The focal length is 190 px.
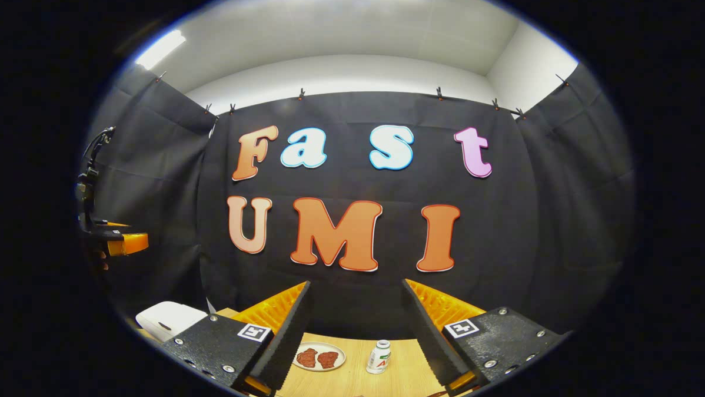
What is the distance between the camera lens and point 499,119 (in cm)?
74.1

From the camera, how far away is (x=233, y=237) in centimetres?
85.8

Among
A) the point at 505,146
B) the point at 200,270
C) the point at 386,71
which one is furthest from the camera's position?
the point at 386,71

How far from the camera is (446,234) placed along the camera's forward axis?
26.06 inches

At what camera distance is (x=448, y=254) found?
25.34 inches

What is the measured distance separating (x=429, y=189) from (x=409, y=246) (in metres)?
0.269

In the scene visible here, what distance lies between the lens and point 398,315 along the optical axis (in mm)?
626

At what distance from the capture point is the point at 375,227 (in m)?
0.720

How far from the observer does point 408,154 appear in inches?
30.03

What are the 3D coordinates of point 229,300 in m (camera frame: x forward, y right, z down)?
(0.919, -0.857, 0.800)

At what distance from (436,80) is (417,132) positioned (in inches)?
44.20

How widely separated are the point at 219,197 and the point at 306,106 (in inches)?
31.64

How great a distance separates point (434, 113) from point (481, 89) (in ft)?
3.880

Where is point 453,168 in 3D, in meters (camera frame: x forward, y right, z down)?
(0.721, 0.434, -0.148)

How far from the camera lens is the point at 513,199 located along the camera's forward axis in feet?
2.094

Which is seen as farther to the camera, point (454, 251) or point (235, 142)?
point (235, 142)

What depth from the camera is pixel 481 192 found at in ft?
2.221

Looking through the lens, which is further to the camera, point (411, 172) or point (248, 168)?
point (248, 168)

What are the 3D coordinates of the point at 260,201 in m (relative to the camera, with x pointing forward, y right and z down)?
(0.842, -0.444, 0.017)

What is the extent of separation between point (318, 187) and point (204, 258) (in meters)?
1.014

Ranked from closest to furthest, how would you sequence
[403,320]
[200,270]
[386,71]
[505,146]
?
1. [403,320]
2. [505,146]
3. [200,270]
4. [386,71]

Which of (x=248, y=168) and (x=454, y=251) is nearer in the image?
(x=454, y=251)

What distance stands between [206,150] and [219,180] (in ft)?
1.148
